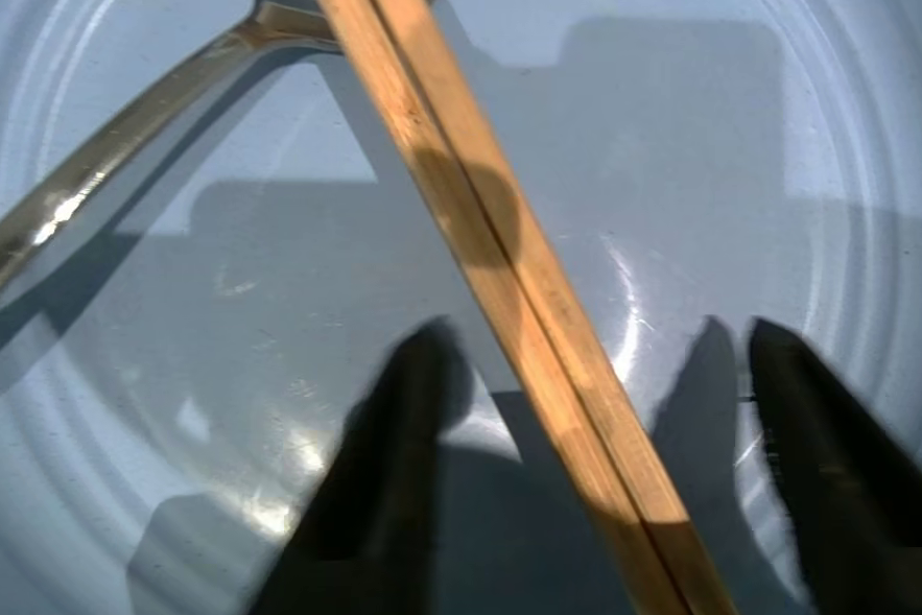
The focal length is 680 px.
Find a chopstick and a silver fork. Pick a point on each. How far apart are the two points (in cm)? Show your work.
Chopstick: at (391, 39), depth: about 10.8 cm
Silver fork: at (85, 190), depth: about 12.0 cm
Gap across the image: about 6.1 cm
Depth gap = 12.0 - 10.8 = 1.2 cm
Straight-line distance = sqrt(gap across the image^2 + depth gap^2) = sqrt(6.1^2 + 1.2^2) = 6.2 cm
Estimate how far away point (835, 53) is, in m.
0.139
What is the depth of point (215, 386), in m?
0.131
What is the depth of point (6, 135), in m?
0.126
